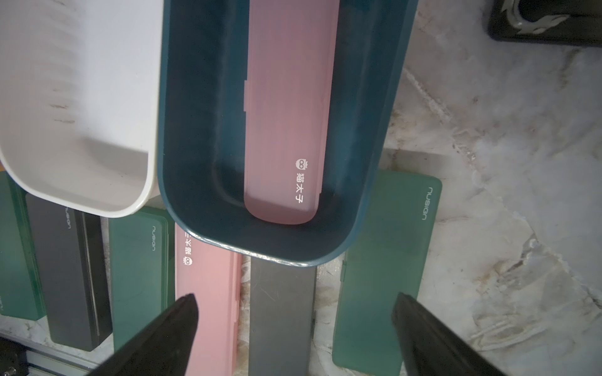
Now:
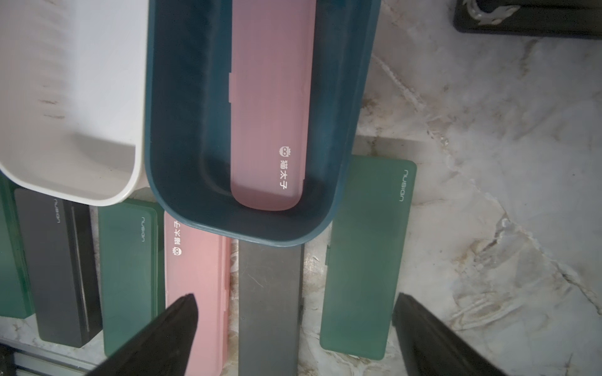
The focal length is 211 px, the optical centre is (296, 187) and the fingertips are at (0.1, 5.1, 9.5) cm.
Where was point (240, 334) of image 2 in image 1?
[251, 344]
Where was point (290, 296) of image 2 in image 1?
[302, 309]
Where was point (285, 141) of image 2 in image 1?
[302, 153]
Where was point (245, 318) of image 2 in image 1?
[256, 330]
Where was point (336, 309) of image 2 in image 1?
[351, 326]
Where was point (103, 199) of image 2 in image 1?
[114, 210]
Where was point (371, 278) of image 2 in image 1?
[388, 297]
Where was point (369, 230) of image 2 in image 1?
[388, 247]
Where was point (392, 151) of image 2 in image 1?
[414, 165]
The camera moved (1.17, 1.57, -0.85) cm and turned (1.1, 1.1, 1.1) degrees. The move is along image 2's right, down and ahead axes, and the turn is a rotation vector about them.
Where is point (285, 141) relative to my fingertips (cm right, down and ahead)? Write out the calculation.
Match in image 1: (302, 153)
Lens distortion: small
Without the rotation = (302, 153) rotated by (-1.1, -1.1, -1.1) degrees = (297, 157)
Disparity in y = 157 − 141 = 16 px
Pixels from centre = 157 − 187 = -30 px
Depth = (focal length × move down − pixels from centre × move ahead) / disparity = (211 × 1.57 − (-30) × (-0.85)) / 16 = (331.27 − 25.5) / 16 = 305.77 / 16 = 19.1 cm
Right of the camera ≈ -1.0 cm
Down from the camera ≈ -3.9 cm
From the fingertips = (right, down, depth) − fingertips = (-1.0, -3.9, 19.1) − (0.1, 5.1, 9.5) = (-1.1, -9.0, 9.6) cm
Between the fingers? no
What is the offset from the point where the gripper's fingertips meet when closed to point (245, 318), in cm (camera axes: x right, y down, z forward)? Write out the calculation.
Match in image 1: (256, 330)
Lens distortion: small
Without the rotation = (256, 330) rotated by (-1.1, -1.1, -1.1) degrees = (254, 337)
Disparity in y = 337 − 318 = 19 px
Pixels from centre = 337 − 187 = 150 px
Depth = (focal length × move down − pixels from centre × move ahead) / disparity = (211 × 1.57 − 150 × (-0.85)) / 19 = (331.27 − (-127.5)) / 19 = 458.77 / 19 = 24.1 cm
Right of the camera ≈ -5.8 cm
Down from the camera ≈ 13.9 cm
From the fingertips = (right, down, depth) − fingertips = (-5.8, 13.9, 24.1) − (0.1, 5.1, 9.5) = (-5.9, 8.8, 14.6) cm
Between the fingers? no
